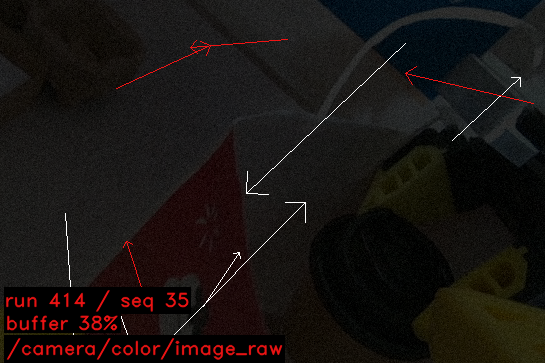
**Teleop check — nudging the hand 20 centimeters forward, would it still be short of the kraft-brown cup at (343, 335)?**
no

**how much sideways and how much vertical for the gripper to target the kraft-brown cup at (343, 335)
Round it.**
5 centimeters to the right / 14 centimeters down

